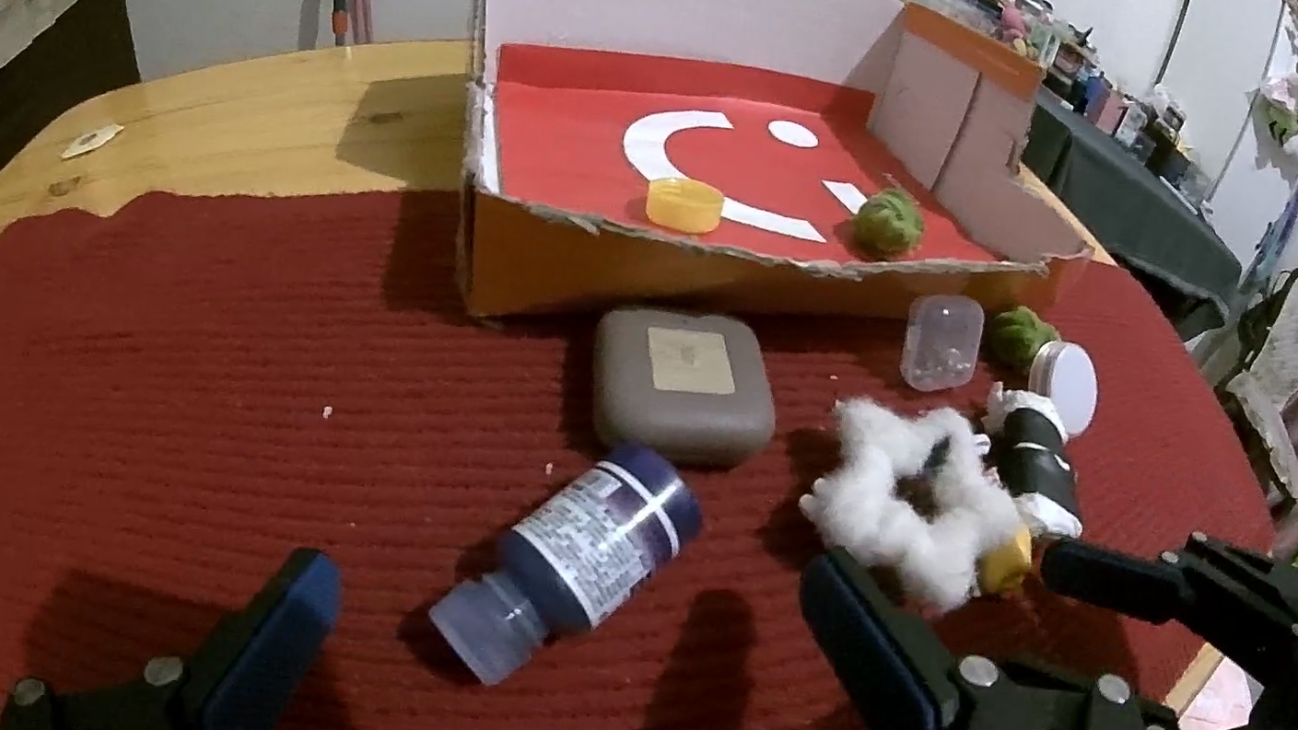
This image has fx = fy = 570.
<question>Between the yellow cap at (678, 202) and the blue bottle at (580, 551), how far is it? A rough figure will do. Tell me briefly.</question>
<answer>Approximately 15 cm.</answer>
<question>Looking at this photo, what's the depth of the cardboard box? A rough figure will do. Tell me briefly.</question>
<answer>It's 29 cm away.</answer>
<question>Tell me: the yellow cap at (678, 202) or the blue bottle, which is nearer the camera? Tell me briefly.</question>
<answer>The blue bottle is closest.</answer>
